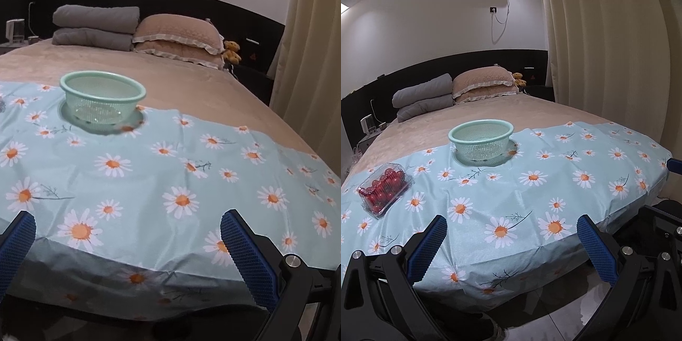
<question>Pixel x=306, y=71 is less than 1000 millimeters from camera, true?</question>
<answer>Nope.</answer>
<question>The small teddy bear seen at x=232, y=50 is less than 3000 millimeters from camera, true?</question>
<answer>Yep.</answer>
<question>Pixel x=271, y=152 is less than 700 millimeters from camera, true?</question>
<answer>Yep.</answer>
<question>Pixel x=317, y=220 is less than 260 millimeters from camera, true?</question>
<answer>Nope.</answer>
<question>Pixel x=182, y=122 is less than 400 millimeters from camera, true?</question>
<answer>Nope.</answer>
